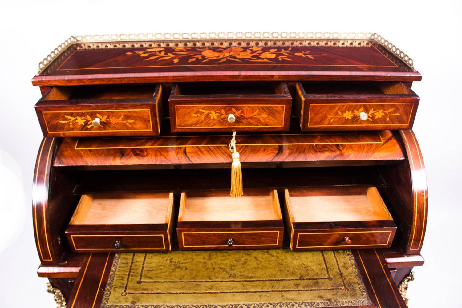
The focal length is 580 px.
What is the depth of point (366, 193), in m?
1.330
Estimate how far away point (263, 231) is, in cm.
117.8
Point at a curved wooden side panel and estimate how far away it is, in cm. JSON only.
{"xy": [50, 202], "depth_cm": 117.9}
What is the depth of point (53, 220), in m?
1.189
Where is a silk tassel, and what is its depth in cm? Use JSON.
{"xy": [235, 171], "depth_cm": 116.3}
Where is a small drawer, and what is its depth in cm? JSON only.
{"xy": [100, 111], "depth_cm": 111.1}
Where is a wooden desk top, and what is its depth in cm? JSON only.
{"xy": [223, 58], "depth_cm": 123.3}
